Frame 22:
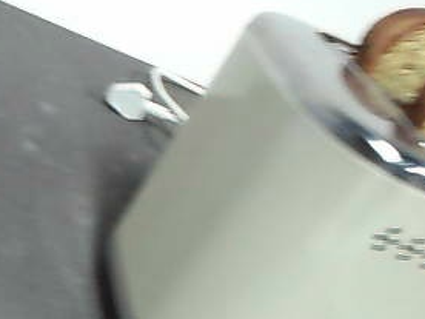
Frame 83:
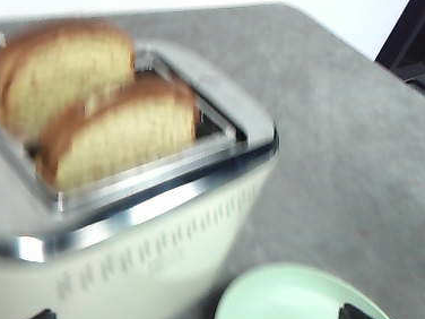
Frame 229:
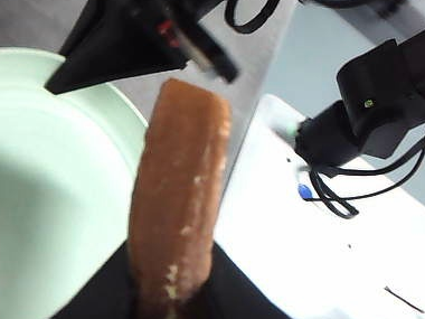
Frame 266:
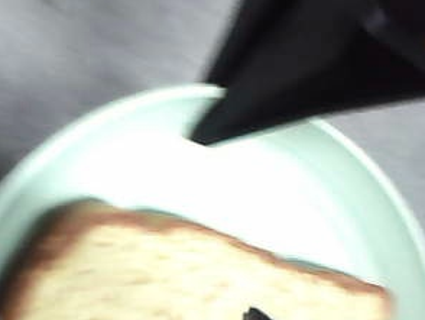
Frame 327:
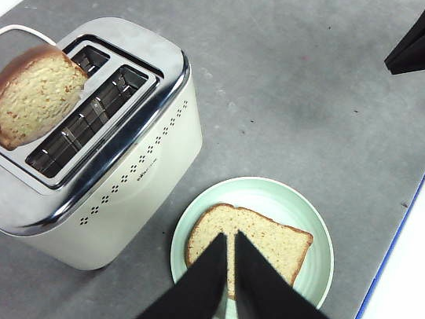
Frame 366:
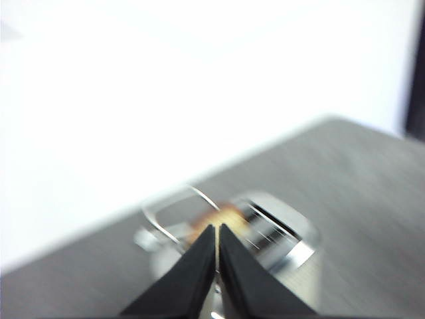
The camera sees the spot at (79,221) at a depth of 775 millimeters.
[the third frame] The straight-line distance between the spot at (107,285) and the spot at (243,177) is 417 millimeters.
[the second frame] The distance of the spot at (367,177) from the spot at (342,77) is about 303 millimeters.
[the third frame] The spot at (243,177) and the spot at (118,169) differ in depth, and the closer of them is the spot at (118,169).
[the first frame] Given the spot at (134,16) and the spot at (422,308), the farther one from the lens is the spot at (134,16).
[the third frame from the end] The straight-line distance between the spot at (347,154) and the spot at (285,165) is 21 millimeters.
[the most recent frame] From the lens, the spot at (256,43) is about 880 millimeters away.
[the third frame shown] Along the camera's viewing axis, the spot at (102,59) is 280 millimeters out.
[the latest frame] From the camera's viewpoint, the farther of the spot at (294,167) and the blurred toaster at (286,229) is the spot at (294,167).
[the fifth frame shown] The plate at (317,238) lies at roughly 466 millimeters from the camera.
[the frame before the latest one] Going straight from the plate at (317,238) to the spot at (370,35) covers 402 millimeters.
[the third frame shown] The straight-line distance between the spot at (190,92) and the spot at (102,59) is 195 millimeters.
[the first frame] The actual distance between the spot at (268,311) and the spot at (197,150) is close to 91 millimeters.
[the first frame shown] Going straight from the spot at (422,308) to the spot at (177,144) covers 148 millimeters.
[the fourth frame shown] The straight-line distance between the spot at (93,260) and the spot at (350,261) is 97 millimeters.
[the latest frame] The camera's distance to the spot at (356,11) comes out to 1068 millimeters.
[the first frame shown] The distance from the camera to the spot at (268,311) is 318 millimeters.
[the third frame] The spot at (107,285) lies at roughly 92 millimeters from the camera.
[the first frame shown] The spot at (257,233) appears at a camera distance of 311 millimeters.
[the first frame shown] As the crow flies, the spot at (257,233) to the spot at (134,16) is 505 millimeters.
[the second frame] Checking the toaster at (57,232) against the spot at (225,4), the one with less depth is the toaster at (57,232).
